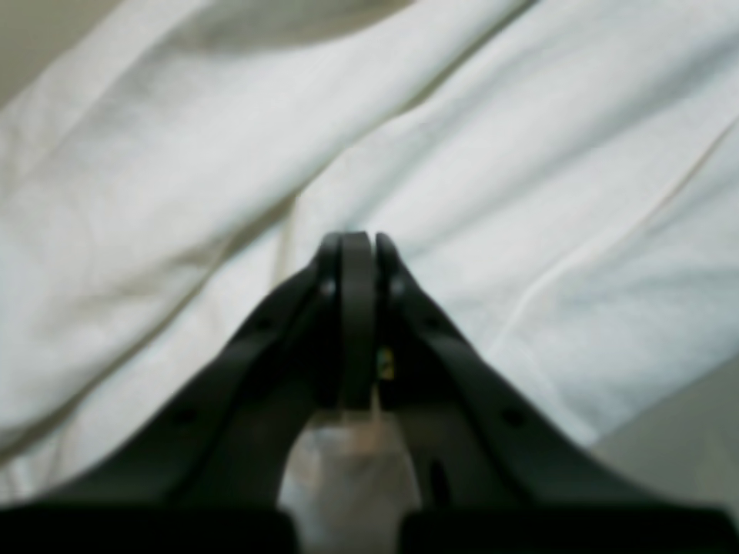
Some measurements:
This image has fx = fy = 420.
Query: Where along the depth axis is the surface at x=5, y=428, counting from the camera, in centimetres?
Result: Looks like 12.7 centimetres.
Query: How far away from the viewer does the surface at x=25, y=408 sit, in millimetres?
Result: Its depth is about 128 millimetres.
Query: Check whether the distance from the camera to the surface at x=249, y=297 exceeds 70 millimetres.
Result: yes
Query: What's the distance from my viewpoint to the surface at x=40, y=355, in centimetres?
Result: I'd say 13.1 centimetres.
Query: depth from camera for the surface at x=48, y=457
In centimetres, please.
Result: Estimated at 13.4 centimetres.
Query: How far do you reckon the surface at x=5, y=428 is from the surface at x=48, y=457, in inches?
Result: That's roughly 0.6 inches.
